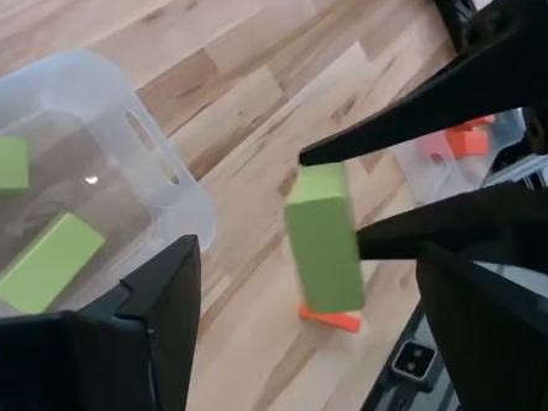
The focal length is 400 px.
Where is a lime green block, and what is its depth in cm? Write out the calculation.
Location: (44, 268)
Edge pixels: (27, 248), (68, 284)
Span in the image = sqrt((68 - 27)^2 + (284 - 248)^2) = 55 px
Real span ≈ 3.2 cm
Distance from the camera = focal length * real span / span in the image = 400 * 3.2 / 55 = 23.3 cm
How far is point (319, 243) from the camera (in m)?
0.097
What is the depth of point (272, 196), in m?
0.393
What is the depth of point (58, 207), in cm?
27.8
